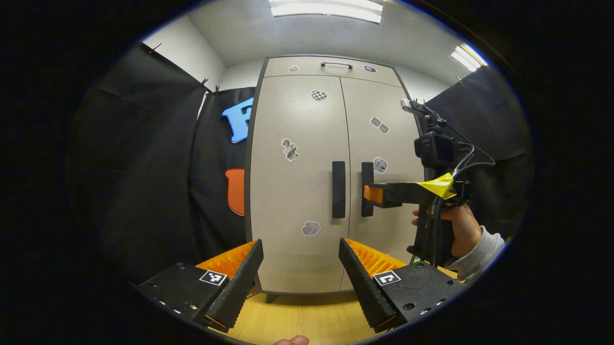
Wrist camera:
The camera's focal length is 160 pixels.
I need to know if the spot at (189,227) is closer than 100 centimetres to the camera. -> Yes
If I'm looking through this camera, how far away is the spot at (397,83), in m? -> 0.380
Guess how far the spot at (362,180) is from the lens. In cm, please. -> 33.8
